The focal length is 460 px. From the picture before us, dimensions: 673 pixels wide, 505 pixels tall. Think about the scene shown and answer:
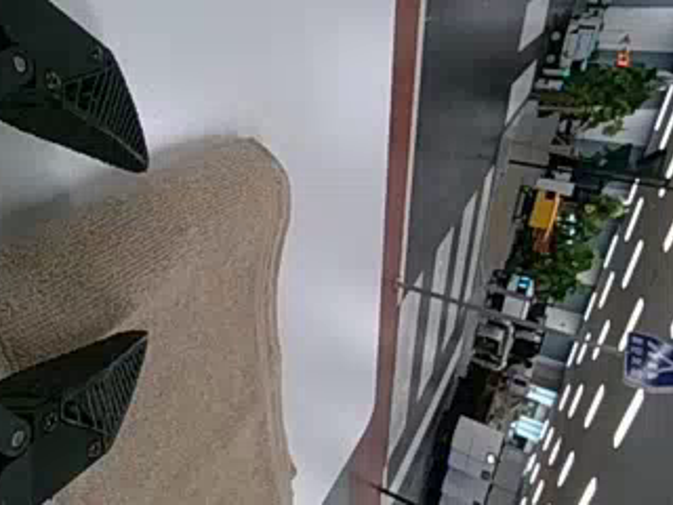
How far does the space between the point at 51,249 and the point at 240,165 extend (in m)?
0.120

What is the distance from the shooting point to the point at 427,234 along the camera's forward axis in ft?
13.663

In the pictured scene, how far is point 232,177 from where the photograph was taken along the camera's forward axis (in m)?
0.273

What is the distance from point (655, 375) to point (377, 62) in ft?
10.003

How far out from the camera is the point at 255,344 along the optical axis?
1.164 ft

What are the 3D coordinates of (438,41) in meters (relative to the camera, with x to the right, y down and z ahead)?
(0.704, -1.469, 3.182)

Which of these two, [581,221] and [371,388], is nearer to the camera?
[371,388]

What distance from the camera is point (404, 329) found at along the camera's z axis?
4156 millimetres

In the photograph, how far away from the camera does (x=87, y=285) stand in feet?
0.681

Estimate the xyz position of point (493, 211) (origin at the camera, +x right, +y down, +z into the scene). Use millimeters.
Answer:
(2271, -597, 6745)

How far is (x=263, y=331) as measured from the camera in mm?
359

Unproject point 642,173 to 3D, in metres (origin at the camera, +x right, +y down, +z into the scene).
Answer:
(3.710, -0.959, 5.677)

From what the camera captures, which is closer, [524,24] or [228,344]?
[228,344]

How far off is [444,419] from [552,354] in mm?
4543

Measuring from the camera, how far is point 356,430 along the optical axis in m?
0.670

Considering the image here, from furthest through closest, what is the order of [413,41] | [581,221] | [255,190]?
1. [581,221]
2. [413,41]
3. [255,190]

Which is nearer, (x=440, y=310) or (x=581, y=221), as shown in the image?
(x=440, y=310)

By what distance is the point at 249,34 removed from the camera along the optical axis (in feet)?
0.880

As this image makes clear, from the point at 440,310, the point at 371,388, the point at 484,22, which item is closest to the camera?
the point at 371,388

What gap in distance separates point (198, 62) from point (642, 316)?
30.175 ft

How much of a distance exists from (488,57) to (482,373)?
20.080 ft

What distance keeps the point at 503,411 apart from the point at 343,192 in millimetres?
9559

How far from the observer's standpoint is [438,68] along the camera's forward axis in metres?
3.326
